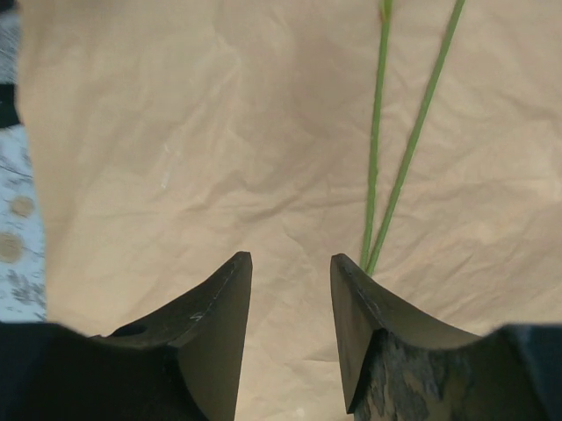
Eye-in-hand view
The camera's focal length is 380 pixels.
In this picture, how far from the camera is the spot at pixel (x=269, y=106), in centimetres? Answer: 30cm
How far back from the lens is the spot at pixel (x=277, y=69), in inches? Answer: 12in
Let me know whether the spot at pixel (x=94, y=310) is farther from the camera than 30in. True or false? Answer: false
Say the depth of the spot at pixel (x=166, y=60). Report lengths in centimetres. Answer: 30cm
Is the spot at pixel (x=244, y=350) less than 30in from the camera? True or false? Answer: true
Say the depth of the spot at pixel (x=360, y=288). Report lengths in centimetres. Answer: 10cm
